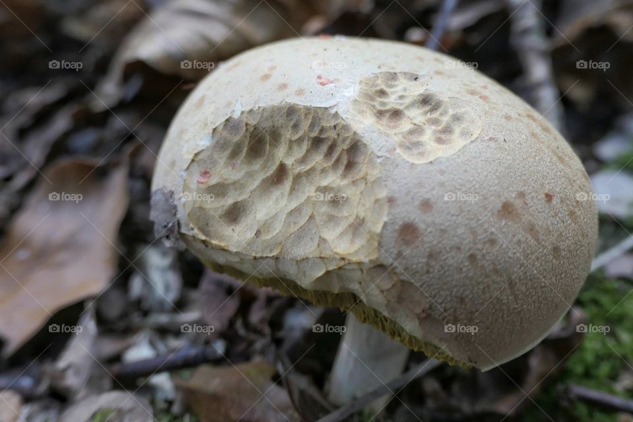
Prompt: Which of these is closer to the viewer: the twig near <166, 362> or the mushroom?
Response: mushroom

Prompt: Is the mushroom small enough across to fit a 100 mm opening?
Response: yes

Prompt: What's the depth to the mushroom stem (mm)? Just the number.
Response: 153

